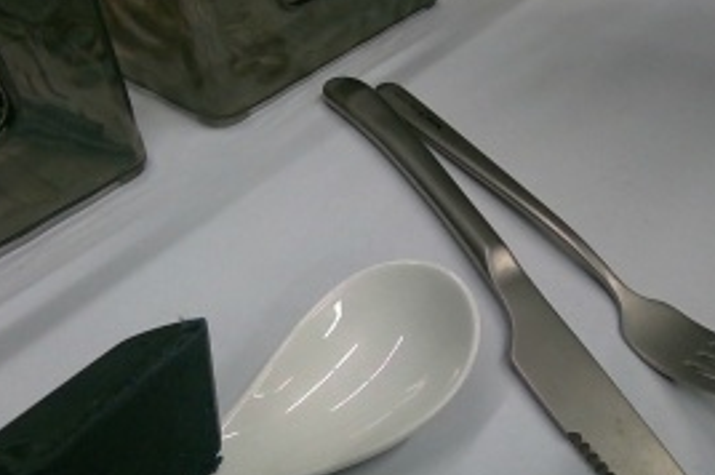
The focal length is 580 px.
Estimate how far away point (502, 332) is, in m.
0.16
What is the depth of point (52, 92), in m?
0.15
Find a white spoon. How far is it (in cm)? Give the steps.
Position in the image: (369, 366)
Edges: (272, 361), (354, 460)
Size in the image = √((354 - 272)² + (460 - 361)²) = 129 px
Actual size ≈ 3.1 cm
Depth = focal length × actual size / size in the image = 580 × 3.1 / 129 = 13.9 cm
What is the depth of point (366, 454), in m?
0.13
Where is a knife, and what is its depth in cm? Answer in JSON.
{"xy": [593, 414], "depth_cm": 14.6}
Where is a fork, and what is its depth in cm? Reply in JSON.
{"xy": [686, 350], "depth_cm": 16.2}
